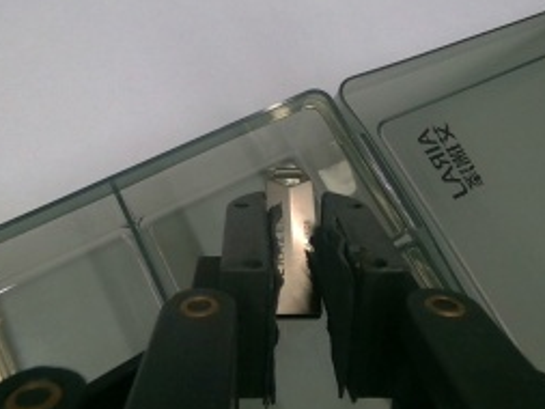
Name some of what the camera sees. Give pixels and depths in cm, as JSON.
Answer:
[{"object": "small shiny metal strip", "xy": [294, 205], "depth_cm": 9.7}, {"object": "lid", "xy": [541, 190], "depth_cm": 17.0}]

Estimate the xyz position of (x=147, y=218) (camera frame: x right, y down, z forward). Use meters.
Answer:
(-0.042, 0.005, 0.157)

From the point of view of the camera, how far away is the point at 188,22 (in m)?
0.184

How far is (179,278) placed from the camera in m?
0.153

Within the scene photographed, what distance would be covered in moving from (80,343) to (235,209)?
0.269 feet

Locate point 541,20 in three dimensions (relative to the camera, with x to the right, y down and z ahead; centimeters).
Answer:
(10.6, -7.3, 18.7)

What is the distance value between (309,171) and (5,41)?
12.4 centimetres

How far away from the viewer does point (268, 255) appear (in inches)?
3.17

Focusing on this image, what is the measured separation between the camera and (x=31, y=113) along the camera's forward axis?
164 mm

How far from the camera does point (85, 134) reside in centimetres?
16.4

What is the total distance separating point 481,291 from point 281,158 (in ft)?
0.263

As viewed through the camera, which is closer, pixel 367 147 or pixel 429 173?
pixel 367 147

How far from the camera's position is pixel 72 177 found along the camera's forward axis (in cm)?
15.9

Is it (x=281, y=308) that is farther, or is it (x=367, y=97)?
(x=367, y=97)

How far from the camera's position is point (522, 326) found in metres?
0.154

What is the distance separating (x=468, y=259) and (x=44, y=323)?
0.137 m

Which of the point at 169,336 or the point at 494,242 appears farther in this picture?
the point at 494,242

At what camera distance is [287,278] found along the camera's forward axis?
9.3 centimetres
